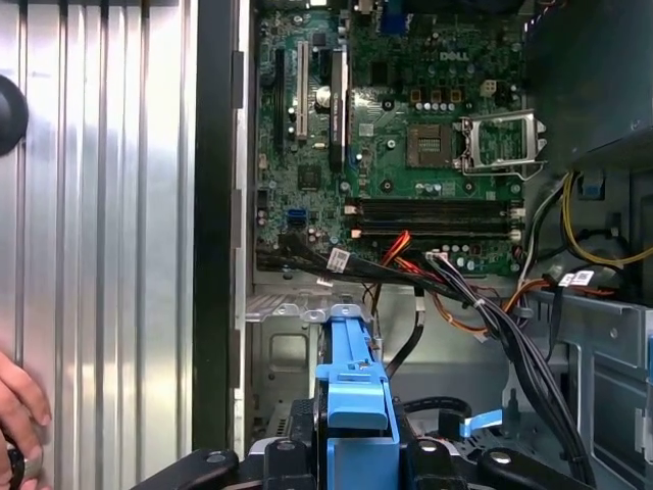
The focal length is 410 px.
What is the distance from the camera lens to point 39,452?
376mm

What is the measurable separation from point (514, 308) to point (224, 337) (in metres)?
0.254

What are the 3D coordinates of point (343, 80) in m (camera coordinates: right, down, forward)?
(0.014, -0.127, 0.303)

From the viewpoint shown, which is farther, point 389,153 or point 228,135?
point 389,153

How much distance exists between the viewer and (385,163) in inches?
14.64

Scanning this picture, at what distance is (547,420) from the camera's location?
0.849 feet

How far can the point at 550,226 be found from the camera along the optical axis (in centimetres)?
37.7

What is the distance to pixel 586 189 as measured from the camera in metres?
0.379

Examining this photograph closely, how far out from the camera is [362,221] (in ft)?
1.186

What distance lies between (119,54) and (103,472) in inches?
16.01

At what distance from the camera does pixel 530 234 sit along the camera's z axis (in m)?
0.367

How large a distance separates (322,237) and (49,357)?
29.0cm

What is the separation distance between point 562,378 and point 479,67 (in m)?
0.297

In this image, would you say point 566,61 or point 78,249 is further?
point 78,249

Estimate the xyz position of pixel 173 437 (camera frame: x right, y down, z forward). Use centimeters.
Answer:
(-14.5, 18.1, 38.7)

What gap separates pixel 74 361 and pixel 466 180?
16.18 inches

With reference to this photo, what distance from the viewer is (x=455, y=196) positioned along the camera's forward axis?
370 millimetres

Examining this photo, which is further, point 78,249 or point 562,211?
point 78,249

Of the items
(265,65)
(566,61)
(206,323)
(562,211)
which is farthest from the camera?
(265,65)

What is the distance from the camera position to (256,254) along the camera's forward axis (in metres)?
0.357

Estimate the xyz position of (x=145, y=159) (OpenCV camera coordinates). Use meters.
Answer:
(-0.173, -0.086, 0.389)

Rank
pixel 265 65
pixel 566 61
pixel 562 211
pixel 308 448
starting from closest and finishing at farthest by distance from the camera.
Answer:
pixel 308 448, pixel 566 61, pixel 562 211, pixel 265 65

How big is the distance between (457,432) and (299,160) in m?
0.258
